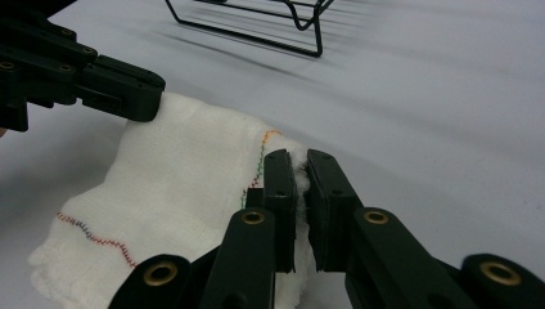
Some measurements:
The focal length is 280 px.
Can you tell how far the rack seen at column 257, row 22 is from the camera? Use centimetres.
28.8 centimetres.

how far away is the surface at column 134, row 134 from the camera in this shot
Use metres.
0.169 metres.

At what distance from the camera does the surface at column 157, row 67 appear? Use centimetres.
28.2 centimetres.

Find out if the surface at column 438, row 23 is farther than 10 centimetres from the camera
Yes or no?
Yes.

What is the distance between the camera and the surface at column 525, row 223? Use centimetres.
12.6 centimetres.

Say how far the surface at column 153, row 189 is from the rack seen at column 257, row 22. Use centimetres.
20.8 centimetres.

